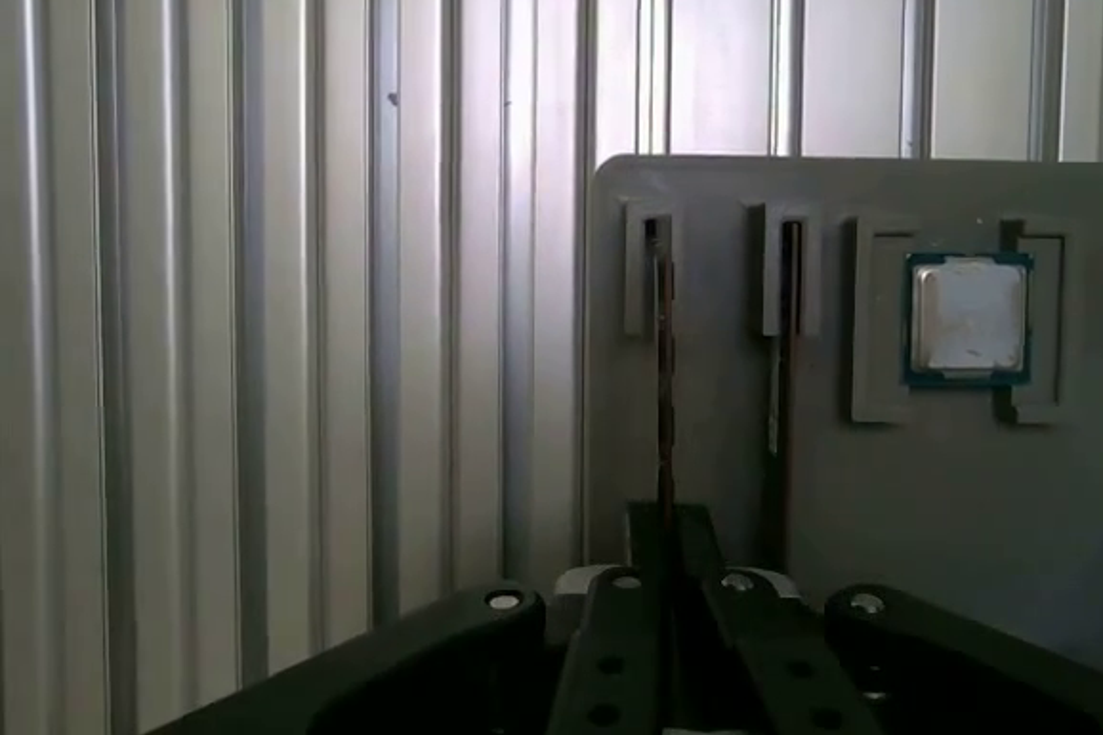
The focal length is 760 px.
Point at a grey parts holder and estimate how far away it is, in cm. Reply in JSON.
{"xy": [985, 503], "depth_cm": 22.1}
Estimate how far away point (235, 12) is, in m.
0.218
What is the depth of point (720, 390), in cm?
21.7
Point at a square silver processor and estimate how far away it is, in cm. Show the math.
Pixel: (968, 298)
Opposite edges: (967, 377), (970, 256)
Size in pixels = sqrt((970 - 967)^2 + (377 - 256)^2) = 121 px
Physical size: about 3.3 cm
Distance = focal length * physical size / size in pixels = 760 * 3.3 / 121 = 20.7 cm
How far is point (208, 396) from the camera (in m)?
0.223
